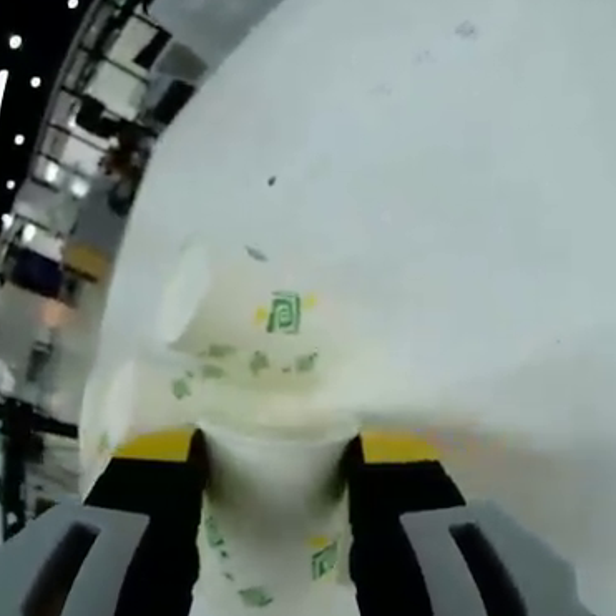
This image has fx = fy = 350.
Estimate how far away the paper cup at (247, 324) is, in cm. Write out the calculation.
True size ≈ 5.3 cm
Opposite edges: (222, 370), (281, 265)
Size in the image = √((281 - 222)² + (370 - 265)²) = 120 px
Depth = focal length · true size / size in the image = 350 · 5.3 / 120 = 15.5 cm
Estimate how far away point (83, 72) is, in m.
4.006
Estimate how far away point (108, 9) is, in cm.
366.2
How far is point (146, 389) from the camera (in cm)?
16.1
